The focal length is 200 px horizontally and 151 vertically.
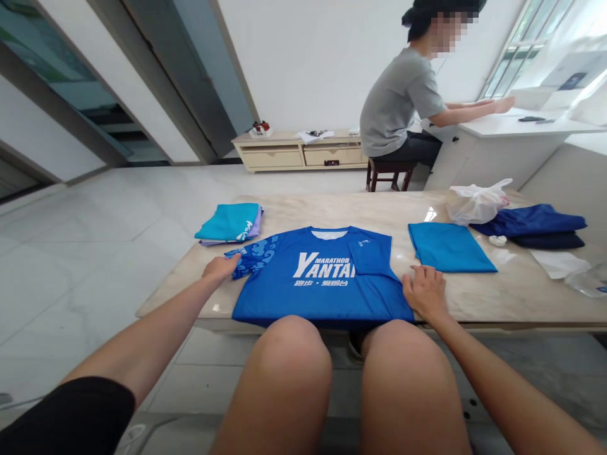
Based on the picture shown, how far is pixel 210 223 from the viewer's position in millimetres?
776

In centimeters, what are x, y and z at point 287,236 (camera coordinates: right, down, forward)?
(-5.2, 4.4, 72.6)

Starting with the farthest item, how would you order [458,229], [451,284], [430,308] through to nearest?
[458,229] → [451,284] → [430,308]

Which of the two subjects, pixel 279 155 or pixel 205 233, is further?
pixel 279 155

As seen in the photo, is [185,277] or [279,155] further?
[279,155]

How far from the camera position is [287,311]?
0.50m

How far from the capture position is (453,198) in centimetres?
61.7

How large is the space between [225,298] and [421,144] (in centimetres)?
134.2

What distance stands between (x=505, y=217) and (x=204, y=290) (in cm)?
90.7

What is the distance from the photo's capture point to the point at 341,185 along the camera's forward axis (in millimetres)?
1829

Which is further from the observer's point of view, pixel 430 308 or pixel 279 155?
pixel 279 155

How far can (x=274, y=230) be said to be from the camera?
0.77 meters

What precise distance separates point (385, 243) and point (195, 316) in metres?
0.54

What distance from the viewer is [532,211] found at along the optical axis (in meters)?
0.55

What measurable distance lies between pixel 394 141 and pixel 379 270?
3.212ft

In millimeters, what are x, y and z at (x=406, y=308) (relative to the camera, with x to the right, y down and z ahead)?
(247, 260, 440)

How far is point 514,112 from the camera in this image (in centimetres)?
108.5

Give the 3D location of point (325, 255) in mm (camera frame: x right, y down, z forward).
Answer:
(74, 117, 626)

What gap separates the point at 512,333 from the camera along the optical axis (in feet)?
1.67

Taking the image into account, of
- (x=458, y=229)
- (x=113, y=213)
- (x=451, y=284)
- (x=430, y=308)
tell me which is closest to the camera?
(x=430, y=308)

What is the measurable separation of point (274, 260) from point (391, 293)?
36.4 centimetres

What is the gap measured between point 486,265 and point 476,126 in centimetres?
82.5

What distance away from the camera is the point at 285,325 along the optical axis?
0.973 feet
